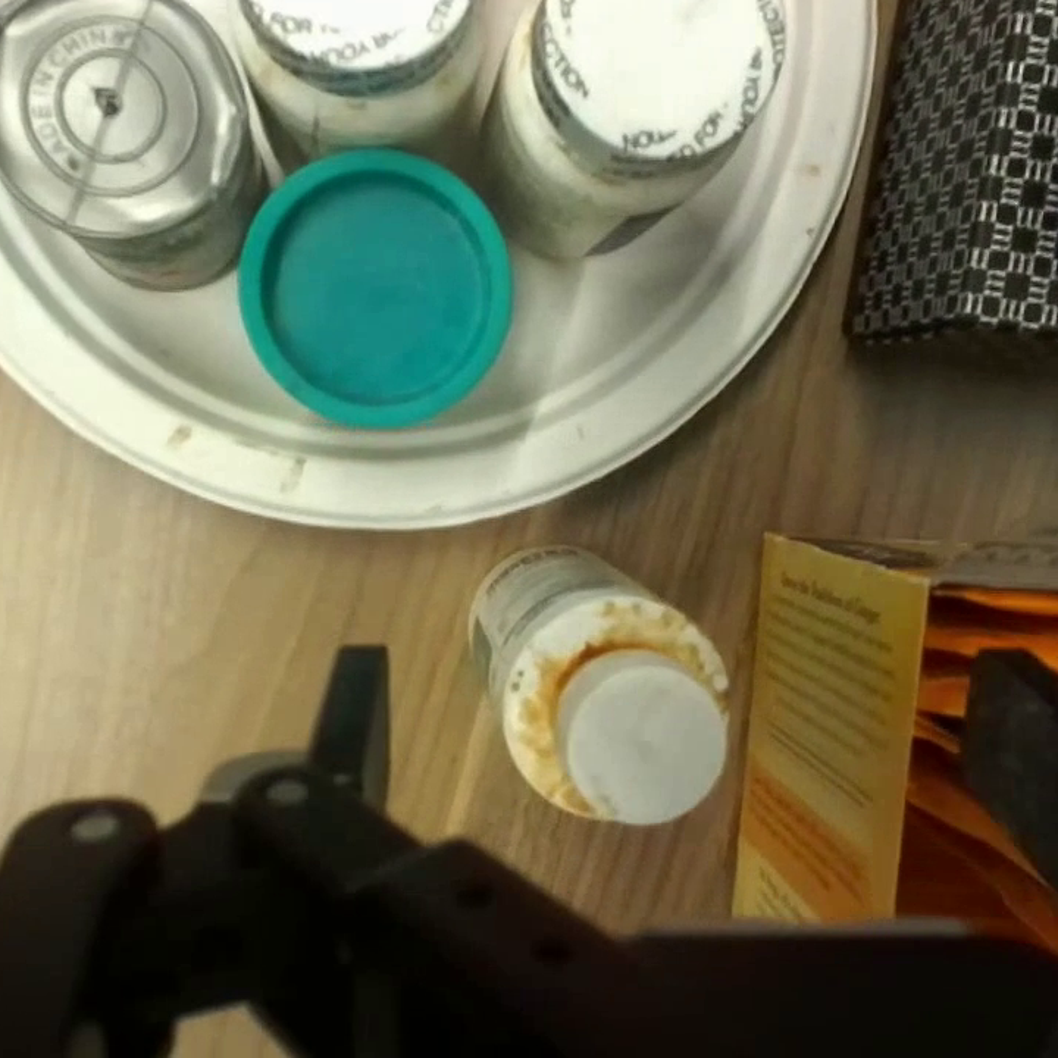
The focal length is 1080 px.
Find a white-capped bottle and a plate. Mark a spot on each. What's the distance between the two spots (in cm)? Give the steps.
White-capped bottle: at (600, 685), depth ≈ 16.9 cm
Plate: at (445, 484), depth ≈ 23.9 cm
Gap in the image plane ≈ 4.4 cm
Depth gap = 23.9 - 16.9 = 7.0 cm
Distance = √(gap in the image plane² + depth gap²) = √(4.4² + 7.0²) = 8.3 cm
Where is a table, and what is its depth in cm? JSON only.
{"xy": [16, 735], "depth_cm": 25.8}
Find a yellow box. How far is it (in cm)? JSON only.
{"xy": [839, 720], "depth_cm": 21.7}
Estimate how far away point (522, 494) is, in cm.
24.1
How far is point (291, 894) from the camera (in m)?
0.106
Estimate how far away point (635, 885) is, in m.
0.274
